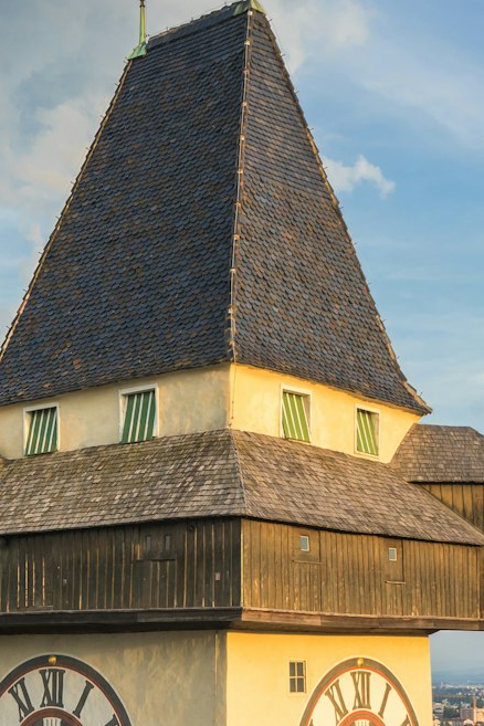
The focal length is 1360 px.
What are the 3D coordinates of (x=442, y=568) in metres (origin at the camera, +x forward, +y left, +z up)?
(17.52, -2.58, -2.64)

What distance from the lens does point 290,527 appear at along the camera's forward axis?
49.6 ft

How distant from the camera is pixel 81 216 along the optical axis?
65.3ft

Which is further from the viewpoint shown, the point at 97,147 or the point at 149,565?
the point at 97,147

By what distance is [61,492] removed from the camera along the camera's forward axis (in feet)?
54.4

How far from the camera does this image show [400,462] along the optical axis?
61.5ft

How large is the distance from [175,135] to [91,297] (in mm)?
2672

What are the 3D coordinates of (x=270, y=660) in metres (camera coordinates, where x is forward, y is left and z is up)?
(15.57, -0.34, -3.43)

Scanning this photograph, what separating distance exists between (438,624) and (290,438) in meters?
3.15

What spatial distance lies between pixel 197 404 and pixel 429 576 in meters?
3.75

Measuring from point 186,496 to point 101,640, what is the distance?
243 cm

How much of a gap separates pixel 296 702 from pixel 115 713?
2162 mm

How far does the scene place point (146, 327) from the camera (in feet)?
57.1

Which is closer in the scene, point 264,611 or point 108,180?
point 264,611

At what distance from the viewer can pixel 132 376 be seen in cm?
1699

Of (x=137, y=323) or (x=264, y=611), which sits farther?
(x=137, y=323)

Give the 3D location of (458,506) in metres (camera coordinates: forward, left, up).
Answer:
(18.64, -2.93, -1.95)

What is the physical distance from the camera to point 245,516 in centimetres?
1446

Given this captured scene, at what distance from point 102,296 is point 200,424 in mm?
2984

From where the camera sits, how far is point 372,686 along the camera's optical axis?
17.0m

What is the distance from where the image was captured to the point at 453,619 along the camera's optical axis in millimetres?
17451
